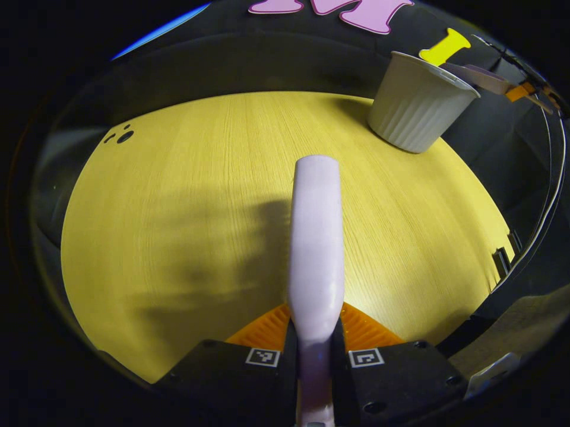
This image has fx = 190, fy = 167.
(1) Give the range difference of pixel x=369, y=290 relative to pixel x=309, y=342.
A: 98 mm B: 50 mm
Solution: A
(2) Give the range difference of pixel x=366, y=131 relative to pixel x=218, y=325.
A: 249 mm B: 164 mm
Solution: B
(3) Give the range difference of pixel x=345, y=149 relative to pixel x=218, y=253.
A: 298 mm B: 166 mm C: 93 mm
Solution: C
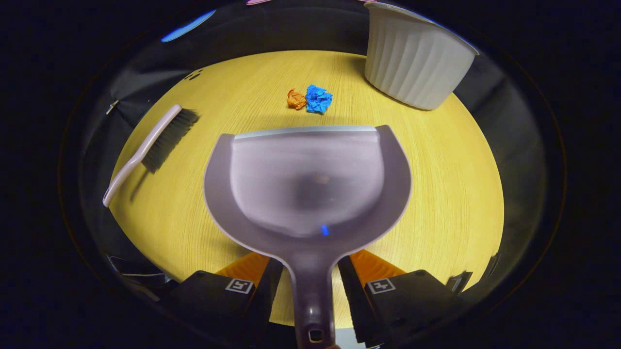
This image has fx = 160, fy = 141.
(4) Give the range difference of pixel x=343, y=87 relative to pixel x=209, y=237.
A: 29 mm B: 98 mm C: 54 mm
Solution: B
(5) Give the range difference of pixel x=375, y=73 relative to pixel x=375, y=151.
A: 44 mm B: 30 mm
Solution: A
